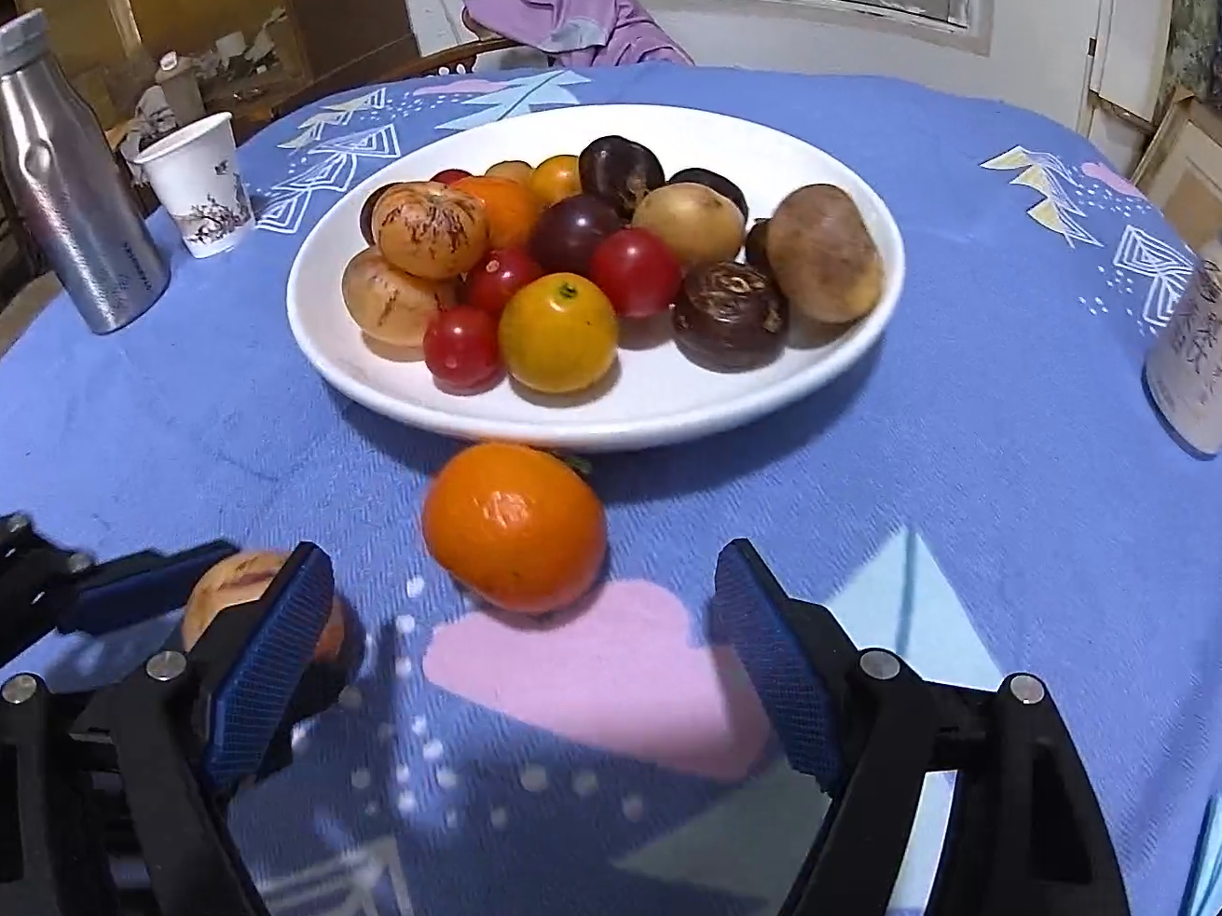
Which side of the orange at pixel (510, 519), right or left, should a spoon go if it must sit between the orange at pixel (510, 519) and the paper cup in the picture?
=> left
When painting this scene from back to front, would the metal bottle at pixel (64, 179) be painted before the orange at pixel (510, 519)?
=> yes
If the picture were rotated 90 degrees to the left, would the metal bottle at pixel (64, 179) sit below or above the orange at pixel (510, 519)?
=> below
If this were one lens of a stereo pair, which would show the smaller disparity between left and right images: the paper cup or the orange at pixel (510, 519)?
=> the paper cup
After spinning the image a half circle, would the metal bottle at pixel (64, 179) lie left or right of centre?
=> right
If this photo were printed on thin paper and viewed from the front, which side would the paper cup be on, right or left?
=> left
